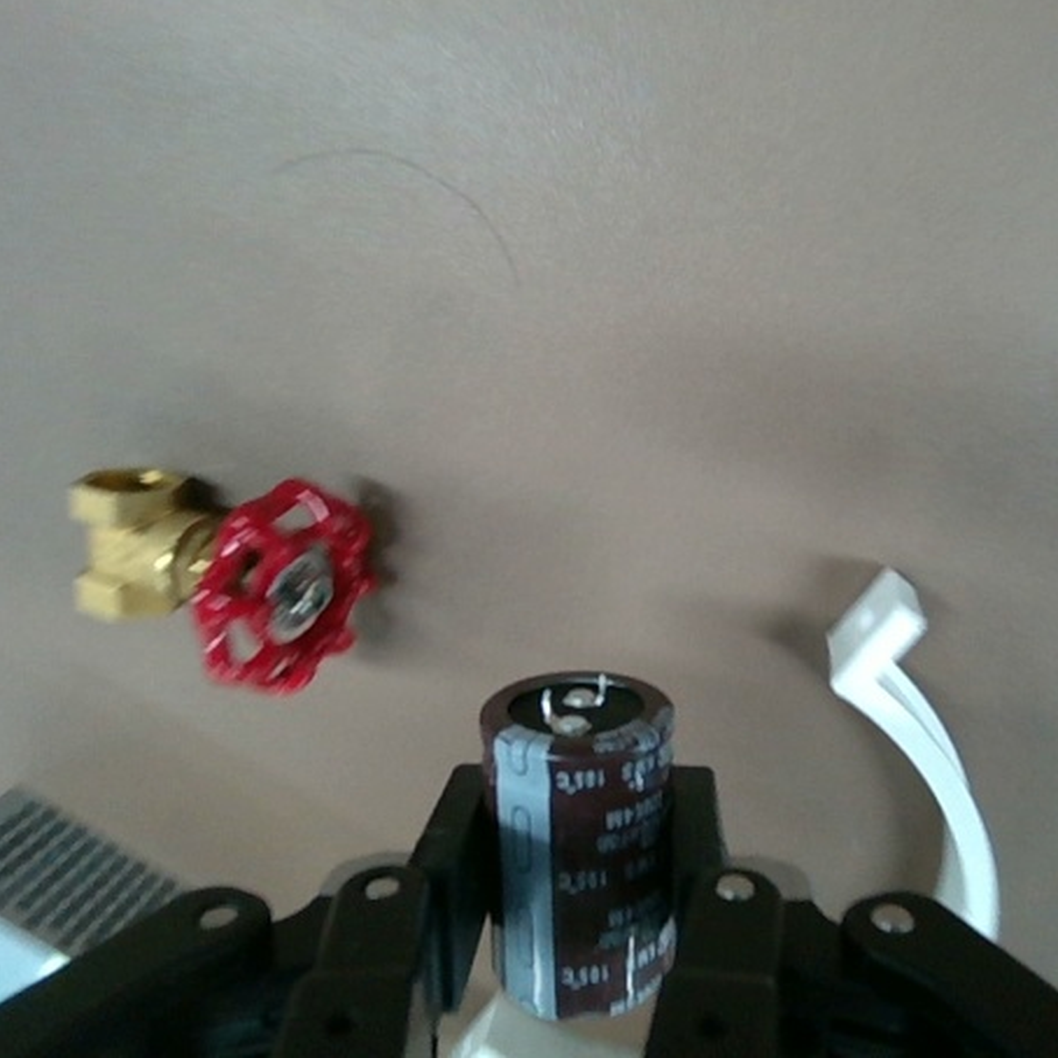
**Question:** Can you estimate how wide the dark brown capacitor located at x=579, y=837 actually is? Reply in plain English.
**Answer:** About 26 mm across.

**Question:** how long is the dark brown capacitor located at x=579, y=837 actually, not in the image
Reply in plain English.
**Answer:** About 51 mm.

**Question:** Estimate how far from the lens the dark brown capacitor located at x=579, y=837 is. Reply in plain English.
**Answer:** About 128 mm.

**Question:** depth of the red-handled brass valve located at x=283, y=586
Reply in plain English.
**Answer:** About 203 mm.

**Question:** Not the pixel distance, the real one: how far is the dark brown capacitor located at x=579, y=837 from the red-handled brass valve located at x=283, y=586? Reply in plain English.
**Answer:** The distance is about 107 mm.

